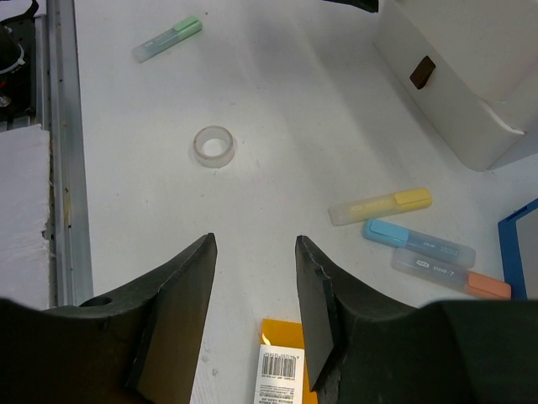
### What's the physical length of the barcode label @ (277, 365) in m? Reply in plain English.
0.031 m end to end.

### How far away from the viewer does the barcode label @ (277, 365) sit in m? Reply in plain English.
0.301 m or so.

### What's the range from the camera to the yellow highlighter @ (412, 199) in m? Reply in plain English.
Somewhere near 0.371 m.

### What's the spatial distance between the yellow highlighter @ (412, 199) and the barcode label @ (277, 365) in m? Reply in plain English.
Around 0.228 m, point to point.

